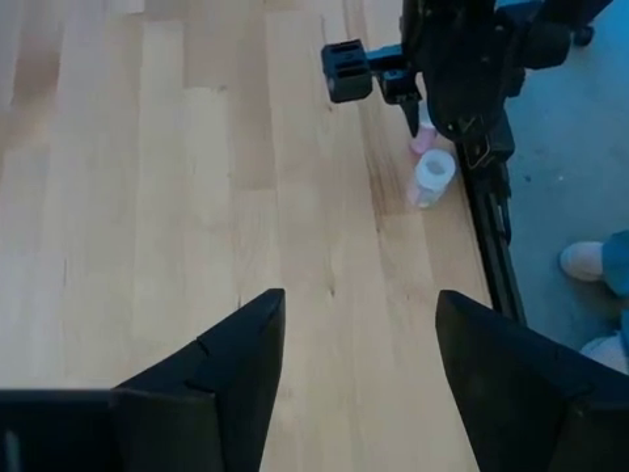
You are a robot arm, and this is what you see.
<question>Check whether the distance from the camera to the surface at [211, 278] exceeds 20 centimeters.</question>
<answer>Yes</answer>
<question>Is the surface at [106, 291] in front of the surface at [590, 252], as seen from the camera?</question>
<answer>Yes</answer>
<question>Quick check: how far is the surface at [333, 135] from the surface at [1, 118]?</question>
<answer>35.9 centimeters</answer>
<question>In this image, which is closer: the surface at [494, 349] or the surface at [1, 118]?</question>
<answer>The surface at [494, 349]</answer>
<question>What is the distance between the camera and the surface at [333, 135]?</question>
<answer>44.7 centimeters</answer>
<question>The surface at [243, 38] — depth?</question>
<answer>49.0 centimeters</answer>
